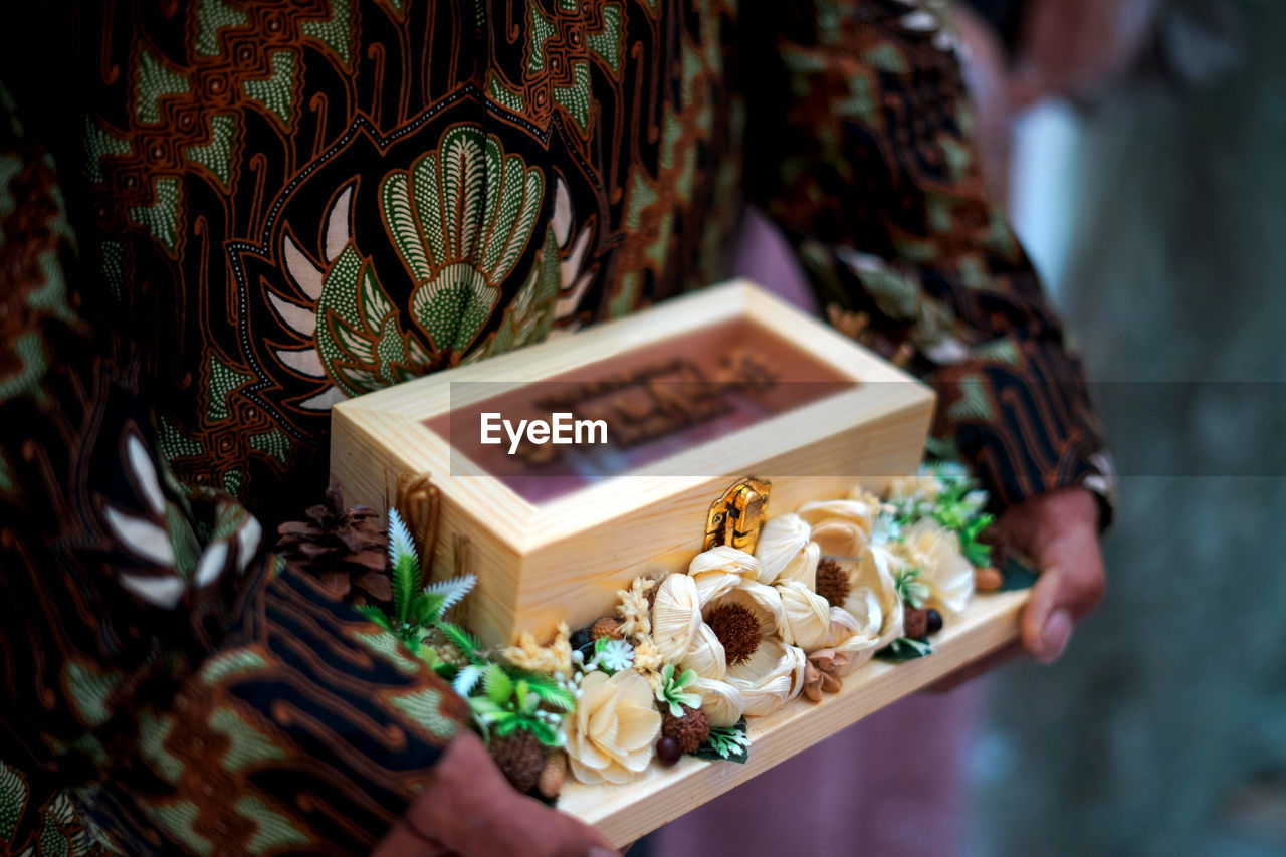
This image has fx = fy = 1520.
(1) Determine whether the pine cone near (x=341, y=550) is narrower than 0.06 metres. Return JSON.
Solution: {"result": true}
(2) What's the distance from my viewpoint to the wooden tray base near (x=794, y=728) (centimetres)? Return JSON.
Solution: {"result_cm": 59.5}
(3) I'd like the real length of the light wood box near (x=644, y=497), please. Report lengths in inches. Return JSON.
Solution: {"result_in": 9.1}
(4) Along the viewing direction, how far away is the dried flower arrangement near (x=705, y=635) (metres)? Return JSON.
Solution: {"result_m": 0.574}
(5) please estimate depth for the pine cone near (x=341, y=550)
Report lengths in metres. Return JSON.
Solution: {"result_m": 0.571}
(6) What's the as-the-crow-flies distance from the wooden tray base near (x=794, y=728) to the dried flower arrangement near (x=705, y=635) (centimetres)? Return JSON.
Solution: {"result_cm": 5.7}
